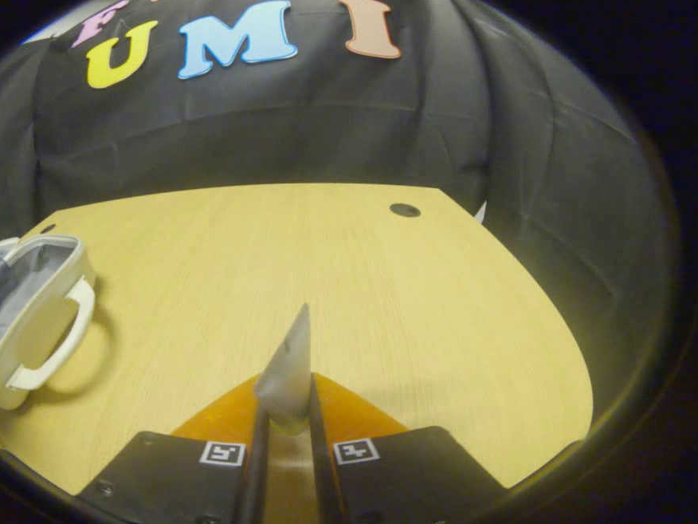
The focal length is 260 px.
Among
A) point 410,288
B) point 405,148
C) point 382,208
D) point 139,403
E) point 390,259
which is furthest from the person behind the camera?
point 405,148

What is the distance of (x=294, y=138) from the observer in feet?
1.876

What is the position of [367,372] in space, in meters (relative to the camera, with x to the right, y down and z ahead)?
(0.019, 0.095, 0.182)

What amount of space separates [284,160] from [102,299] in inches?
21.92

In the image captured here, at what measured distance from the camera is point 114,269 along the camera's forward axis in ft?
0.781

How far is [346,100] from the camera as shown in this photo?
0.527 metres

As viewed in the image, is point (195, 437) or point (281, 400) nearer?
point (195, 437)

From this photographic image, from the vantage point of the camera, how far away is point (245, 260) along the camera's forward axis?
281 mm

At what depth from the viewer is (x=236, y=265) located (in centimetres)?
27.3

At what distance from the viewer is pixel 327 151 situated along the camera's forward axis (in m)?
0.603

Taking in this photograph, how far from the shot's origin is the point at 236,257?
0.938ft

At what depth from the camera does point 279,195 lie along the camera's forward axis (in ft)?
1.477

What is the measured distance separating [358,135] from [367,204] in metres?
0.295

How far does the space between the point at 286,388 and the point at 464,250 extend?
0.323 metres

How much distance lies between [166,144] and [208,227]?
457 millimetres

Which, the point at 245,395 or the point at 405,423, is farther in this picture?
the point at 405,423

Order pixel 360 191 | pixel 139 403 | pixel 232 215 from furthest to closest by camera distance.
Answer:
pixel 360 191 > pixel 232 215 > pixel 139 403

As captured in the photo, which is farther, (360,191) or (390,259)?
(360,191)

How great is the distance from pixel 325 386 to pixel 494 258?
319mm

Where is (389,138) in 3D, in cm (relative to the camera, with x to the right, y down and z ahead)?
(12.5, -36.3, 59.6)

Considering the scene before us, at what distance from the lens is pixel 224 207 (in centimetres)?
39.8

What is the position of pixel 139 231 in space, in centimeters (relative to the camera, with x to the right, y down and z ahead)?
(-34.8, -6.3, 32.2)

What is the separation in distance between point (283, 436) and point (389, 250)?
10.17 inches
